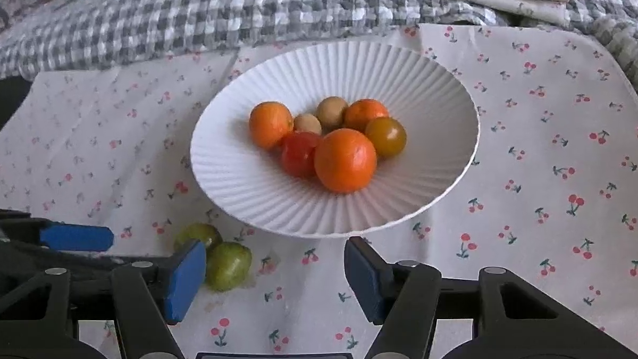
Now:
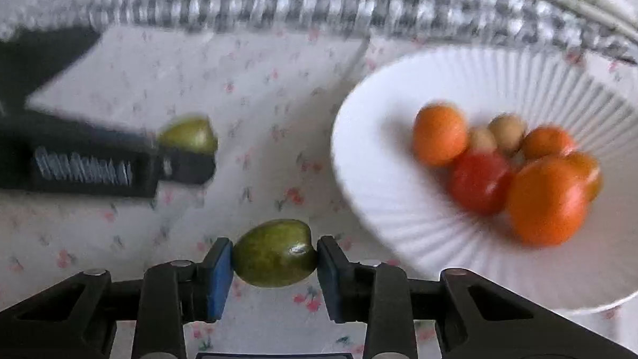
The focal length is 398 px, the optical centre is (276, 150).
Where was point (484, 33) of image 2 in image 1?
[331, 26]
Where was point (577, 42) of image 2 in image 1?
[416, 17]
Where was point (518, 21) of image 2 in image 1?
[361, 9]
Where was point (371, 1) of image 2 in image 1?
[237, 18]
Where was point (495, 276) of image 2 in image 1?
[301, 217]
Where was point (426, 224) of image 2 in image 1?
[259, 190]
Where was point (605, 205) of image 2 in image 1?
[414, 152]
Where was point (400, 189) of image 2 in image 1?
[243, 169]
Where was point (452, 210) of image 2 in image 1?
[284, 177]
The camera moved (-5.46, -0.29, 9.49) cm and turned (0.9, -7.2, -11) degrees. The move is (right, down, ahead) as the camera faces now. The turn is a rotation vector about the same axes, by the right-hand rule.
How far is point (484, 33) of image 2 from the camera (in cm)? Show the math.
Same point in image 1: (331, 26)
Lens distortion: too large to triangulate
Depth ≈ 32.3 cm
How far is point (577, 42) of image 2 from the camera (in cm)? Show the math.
Same point in image 1: (416, 17)
Lens distortion: too large to triangulate
Depth ≈ 28.2 cm
